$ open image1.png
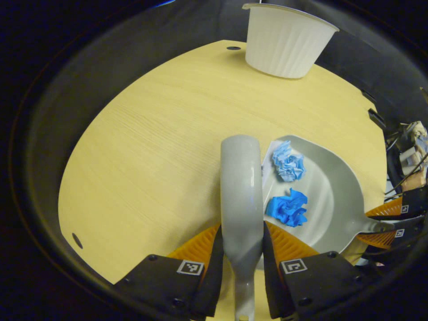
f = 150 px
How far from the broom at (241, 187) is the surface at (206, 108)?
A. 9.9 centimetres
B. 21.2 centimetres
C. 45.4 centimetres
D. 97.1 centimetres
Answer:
B
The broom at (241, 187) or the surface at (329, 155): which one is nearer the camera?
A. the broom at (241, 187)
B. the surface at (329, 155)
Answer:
A
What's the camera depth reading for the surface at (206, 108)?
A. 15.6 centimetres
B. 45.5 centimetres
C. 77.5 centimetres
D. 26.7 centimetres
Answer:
D
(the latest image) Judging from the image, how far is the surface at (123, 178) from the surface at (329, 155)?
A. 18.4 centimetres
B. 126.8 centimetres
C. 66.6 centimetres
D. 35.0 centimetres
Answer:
D
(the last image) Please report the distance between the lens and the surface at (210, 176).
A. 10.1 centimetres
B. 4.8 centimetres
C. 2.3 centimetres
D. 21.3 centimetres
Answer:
D
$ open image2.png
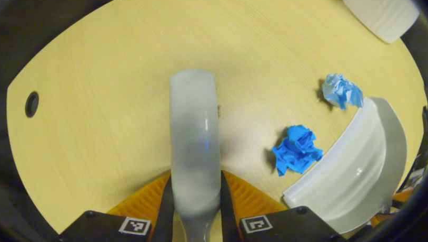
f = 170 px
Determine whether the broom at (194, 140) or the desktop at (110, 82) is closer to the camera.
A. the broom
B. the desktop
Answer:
A
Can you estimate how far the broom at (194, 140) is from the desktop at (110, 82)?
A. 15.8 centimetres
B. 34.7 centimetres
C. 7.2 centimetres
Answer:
A
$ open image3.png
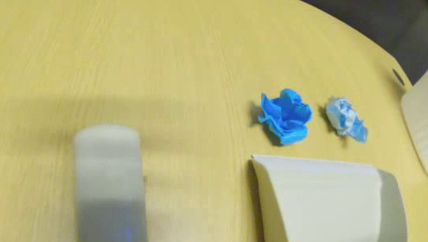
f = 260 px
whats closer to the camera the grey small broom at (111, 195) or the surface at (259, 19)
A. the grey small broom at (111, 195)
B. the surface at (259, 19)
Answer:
A
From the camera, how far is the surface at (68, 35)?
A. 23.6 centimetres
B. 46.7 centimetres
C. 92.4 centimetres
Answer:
A
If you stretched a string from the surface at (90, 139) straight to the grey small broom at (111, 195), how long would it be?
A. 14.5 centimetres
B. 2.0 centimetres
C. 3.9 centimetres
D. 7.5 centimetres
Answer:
C
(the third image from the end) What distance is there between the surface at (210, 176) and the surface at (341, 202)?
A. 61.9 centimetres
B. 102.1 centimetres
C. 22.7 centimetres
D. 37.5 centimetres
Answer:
C
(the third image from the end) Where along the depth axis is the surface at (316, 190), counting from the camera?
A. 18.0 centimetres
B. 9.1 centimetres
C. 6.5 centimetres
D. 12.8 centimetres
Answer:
A
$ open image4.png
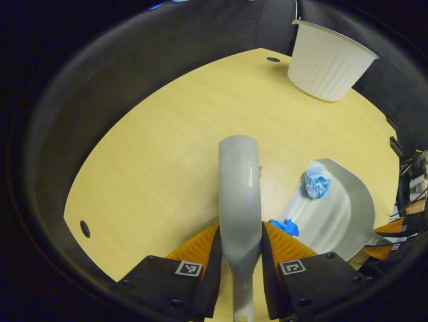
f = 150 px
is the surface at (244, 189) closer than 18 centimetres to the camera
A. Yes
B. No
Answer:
A
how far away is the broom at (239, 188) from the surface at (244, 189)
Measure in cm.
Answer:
0.5 centimetres.
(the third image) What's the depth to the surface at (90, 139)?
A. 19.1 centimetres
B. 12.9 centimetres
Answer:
B
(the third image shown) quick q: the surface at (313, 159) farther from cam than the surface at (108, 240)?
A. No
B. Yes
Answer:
B
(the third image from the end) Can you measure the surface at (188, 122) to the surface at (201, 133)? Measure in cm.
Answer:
1.3 centimetres.
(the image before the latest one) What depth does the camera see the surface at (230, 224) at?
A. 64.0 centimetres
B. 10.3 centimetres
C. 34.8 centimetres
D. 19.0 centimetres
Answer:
D
